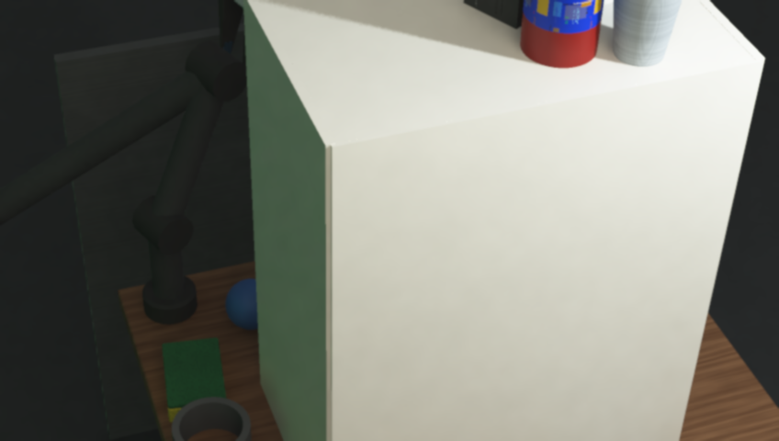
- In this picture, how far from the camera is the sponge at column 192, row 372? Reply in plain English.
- It's roughly 1.87 metres from the lens.
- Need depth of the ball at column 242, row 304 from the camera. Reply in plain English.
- I'd estimate 1.93 metres.
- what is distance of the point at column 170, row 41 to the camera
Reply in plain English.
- Somewhere near 2.17 metres.
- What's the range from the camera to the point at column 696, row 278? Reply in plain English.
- Roughly 1.63 metres.
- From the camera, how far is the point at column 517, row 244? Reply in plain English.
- Close to 1.50 metres.
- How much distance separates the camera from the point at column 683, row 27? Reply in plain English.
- Maybe 1.50 metres.
